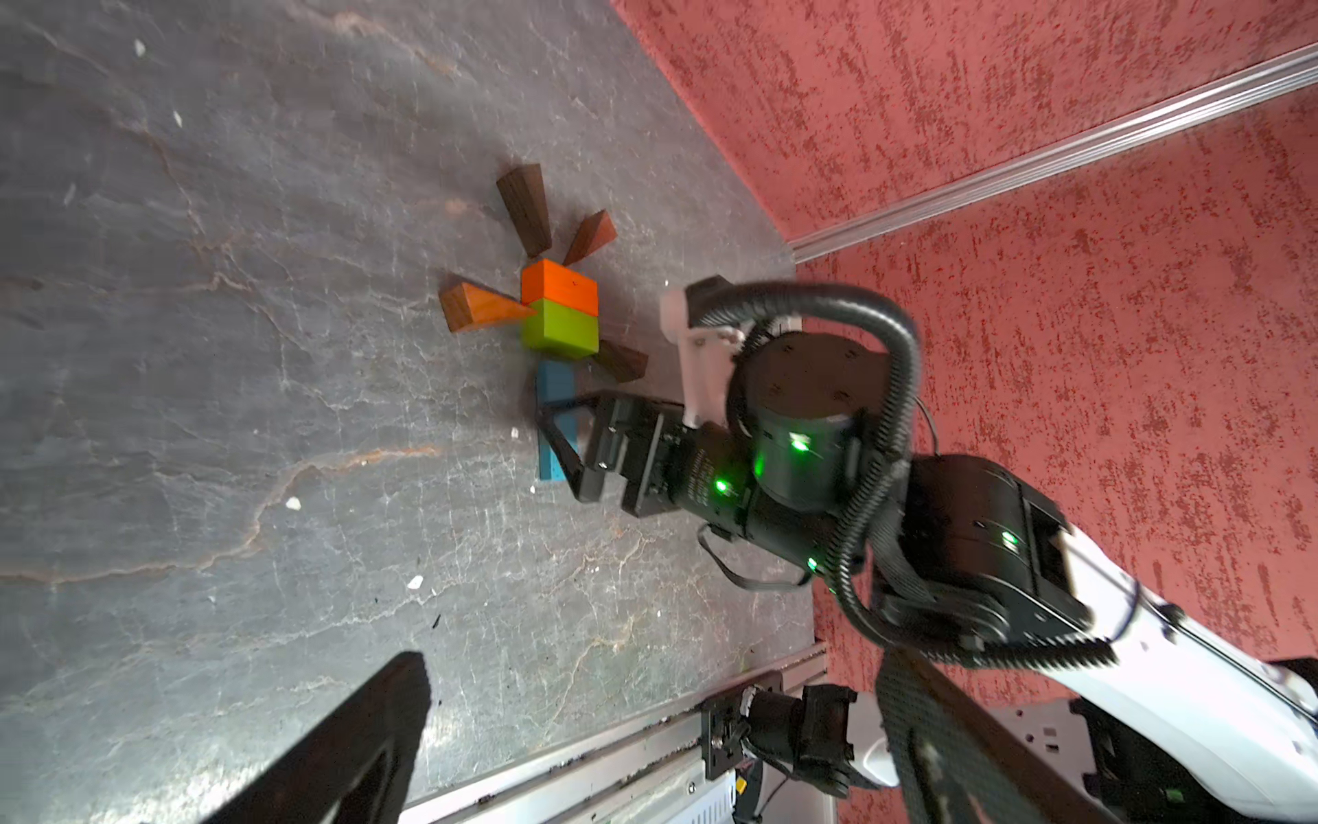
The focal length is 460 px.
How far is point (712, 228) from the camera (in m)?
0.68
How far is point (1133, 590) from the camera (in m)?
0.24
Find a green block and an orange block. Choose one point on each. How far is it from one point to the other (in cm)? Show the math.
Green block: at (560, 330), depth ≈ 36.8 cm
Orange block: at (551, 281), depth ≈ 36.8 cm
Gap across the image ≈ 3.7 cm
Depth gap = 36.8 − 36.8 = 0.0 cm
Distance = √(gap across the image² + depth gap²) = √(3.7² + 0.0²) = 3.7 cm
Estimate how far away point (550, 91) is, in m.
0.44
